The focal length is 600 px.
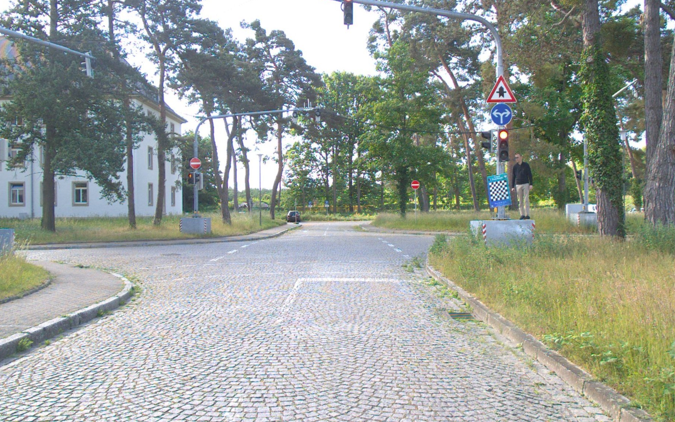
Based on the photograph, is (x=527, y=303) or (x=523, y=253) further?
(x=523, y=253)

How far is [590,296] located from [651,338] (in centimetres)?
229

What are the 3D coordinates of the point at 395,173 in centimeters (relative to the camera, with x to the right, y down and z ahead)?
(466, -288, 4831)

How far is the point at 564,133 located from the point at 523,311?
4166 centimetres

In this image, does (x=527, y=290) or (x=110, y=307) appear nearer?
(x=527, y=290)

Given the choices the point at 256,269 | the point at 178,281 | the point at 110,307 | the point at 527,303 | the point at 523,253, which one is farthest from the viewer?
the point at 256,269

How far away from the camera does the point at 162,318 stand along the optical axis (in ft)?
29.0

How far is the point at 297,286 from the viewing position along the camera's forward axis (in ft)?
39.4

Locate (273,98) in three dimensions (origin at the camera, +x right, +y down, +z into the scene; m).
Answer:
(-4.04, -6.76, 37.83)

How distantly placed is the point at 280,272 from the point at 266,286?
2.77m

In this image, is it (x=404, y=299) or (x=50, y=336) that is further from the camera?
(x=404, y=299)

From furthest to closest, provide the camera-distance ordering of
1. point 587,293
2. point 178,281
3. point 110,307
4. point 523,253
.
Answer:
point 178,281
point 523,253
point 110,307
point 587,293

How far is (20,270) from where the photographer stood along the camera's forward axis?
39.9 feet

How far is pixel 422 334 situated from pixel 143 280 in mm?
9458

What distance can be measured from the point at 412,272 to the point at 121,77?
23.2 meters

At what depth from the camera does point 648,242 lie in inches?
523

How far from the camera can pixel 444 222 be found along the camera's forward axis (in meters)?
39.5

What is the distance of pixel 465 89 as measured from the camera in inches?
1780

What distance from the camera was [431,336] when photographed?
7.31 m

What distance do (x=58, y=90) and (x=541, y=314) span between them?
2769 cm

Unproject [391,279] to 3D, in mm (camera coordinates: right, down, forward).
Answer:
(1213, 1461, 13292)

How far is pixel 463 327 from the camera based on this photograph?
8.15 metres

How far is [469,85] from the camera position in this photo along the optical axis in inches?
1814
